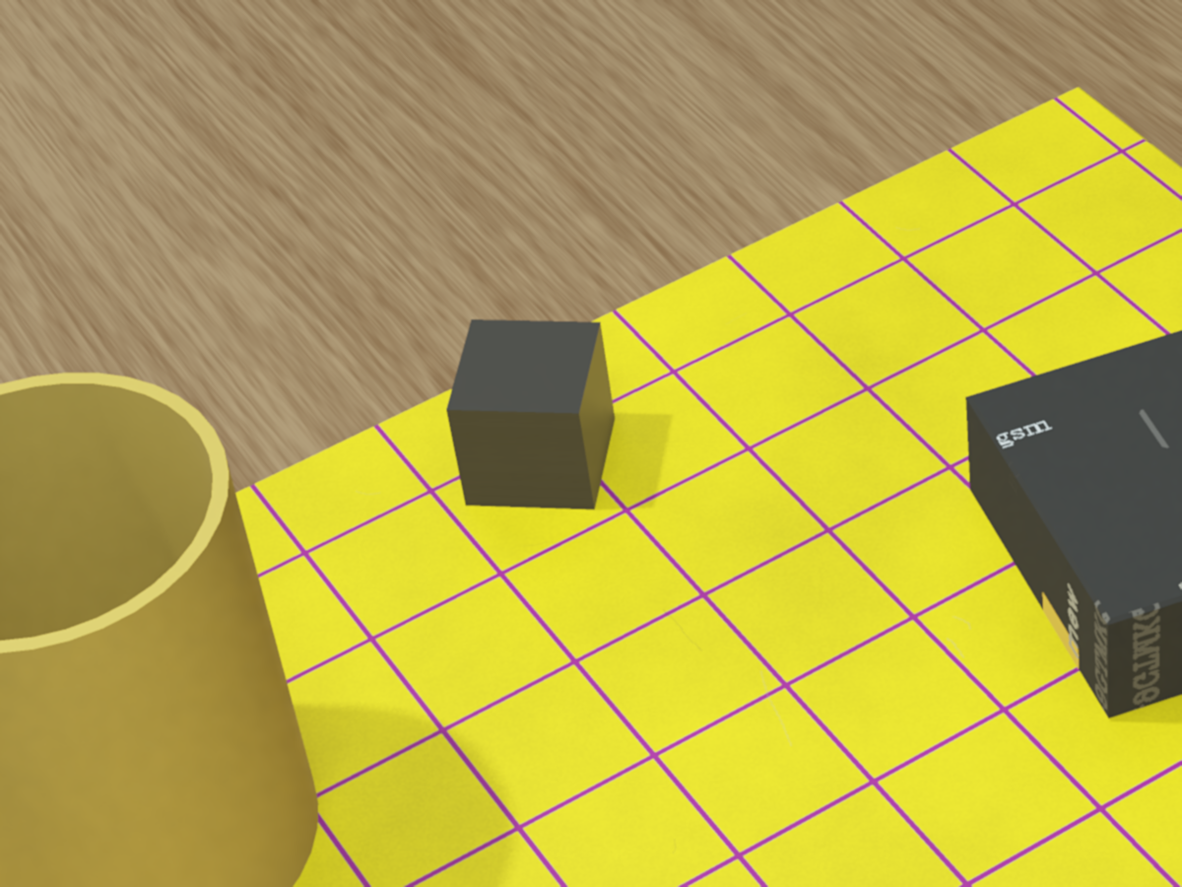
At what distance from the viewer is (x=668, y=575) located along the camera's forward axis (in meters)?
0.698

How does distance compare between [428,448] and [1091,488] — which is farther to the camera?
[428,448]

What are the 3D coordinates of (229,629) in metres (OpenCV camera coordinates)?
(-0.068, 0.035, 0.597)

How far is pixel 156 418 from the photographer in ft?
2.026

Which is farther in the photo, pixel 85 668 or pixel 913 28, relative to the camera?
pixel 913 28

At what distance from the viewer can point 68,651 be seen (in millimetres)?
570

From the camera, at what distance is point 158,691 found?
1.923 feet

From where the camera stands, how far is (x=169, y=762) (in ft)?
1.963

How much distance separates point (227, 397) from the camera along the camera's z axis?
181.5 cm

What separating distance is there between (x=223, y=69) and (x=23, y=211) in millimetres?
172

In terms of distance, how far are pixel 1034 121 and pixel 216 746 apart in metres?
0.299

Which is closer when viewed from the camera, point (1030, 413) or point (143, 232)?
point (1030, 413)

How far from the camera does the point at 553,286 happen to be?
6.077ft

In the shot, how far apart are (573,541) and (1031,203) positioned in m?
0.152

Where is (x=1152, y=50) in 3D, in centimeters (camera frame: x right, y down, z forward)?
(34.5, -24.1, 194.7)

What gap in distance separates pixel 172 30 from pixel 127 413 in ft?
4.915

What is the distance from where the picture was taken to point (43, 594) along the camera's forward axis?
2.151 feet
